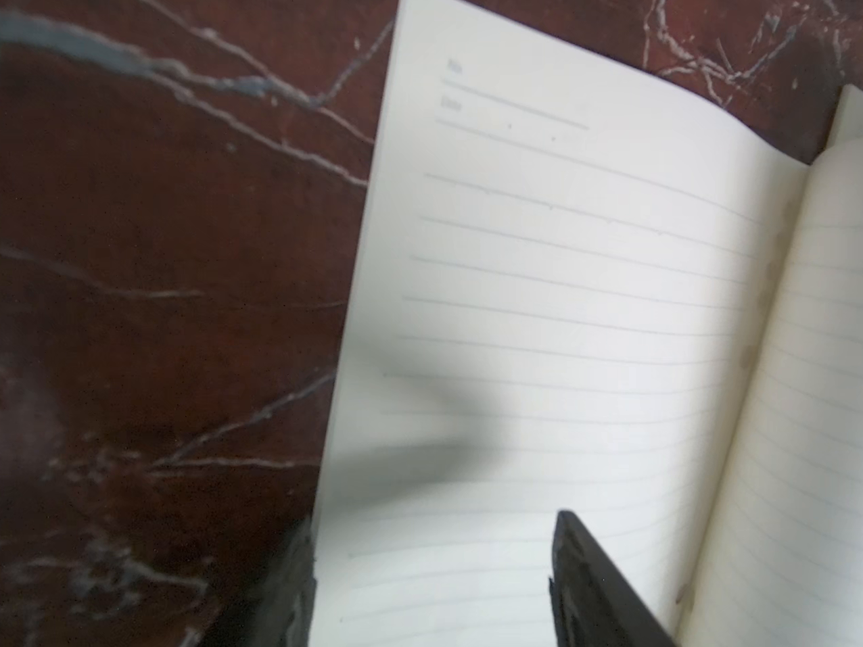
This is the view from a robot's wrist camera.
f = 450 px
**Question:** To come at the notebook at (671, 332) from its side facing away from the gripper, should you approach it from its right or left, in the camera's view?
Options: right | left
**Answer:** right

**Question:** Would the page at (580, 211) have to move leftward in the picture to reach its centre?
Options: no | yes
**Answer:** yes

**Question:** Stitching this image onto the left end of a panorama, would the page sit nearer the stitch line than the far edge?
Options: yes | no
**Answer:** yes

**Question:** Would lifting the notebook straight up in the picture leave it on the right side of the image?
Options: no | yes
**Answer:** yes

